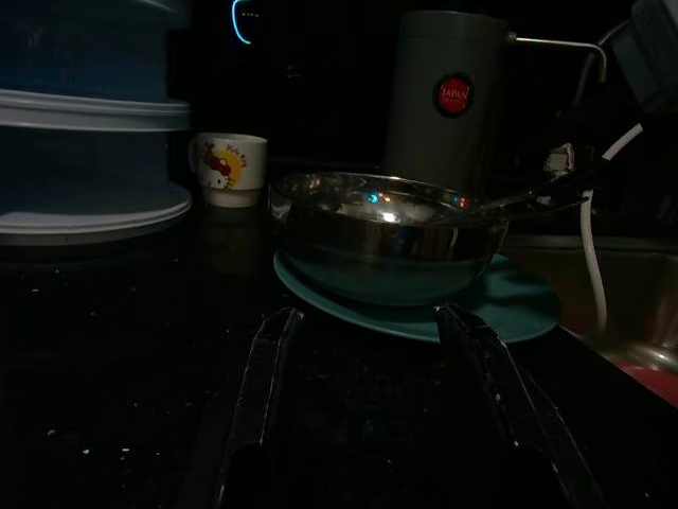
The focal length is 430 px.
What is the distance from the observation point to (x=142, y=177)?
48.4 centimetres

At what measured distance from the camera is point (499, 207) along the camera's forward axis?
10.99 inches

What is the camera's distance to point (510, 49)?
509mm

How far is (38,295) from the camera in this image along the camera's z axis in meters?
0.281

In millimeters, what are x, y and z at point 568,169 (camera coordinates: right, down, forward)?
(339, -125, 655)

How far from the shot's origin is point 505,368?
3.16 inches

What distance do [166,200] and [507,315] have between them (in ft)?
1.165

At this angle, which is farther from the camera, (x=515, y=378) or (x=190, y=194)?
(x=190, y=194)

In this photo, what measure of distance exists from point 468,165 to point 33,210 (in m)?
0.464

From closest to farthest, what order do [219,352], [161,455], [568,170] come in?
[161,455] < [219,352] < [568,170]

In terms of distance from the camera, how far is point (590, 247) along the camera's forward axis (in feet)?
1.584

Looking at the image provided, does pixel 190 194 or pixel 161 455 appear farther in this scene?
pixel 190 194

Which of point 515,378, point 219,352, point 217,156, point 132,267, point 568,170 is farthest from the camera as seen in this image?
point 568,170

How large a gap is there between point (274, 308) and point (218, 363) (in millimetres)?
70

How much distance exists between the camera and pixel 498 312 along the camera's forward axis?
307 mm

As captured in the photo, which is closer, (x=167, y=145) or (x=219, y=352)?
(x=219, y=352)

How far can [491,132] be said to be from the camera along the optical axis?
546mm

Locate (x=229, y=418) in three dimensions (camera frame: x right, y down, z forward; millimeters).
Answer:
(-19, 27, 71)

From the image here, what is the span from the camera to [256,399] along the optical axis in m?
0.074

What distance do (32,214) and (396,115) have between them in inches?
15.54

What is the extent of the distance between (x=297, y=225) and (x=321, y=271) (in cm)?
3.4

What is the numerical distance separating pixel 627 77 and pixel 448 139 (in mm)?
304

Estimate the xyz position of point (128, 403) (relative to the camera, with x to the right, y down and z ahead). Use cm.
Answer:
(-9.9, 7.0, 19.7)
